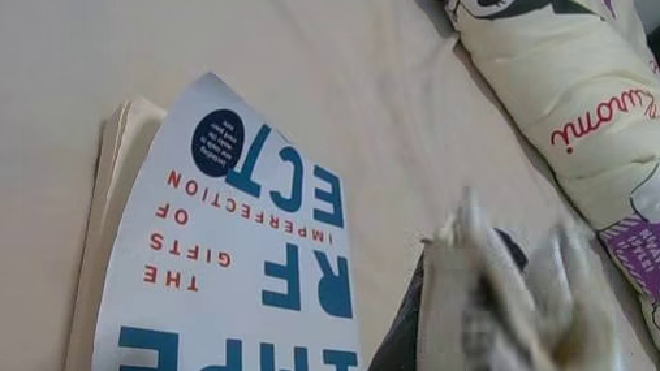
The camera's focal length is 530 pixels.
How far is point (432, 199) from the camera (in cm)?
43.6
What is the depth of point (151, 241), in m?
0.23
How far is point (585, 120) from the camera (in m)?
0.57
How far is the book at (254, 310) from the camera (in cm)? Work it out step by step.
Real size: about 14.3 cm
Edge pixels: (78, 291), (357, 322)
Apparent size = sqrt((357 - 78)^2 + (322 - 291)^2) = 281 px
Distance = focal length * real size / apparent size = 530 * 14.3 / 281 = 27.0 cm
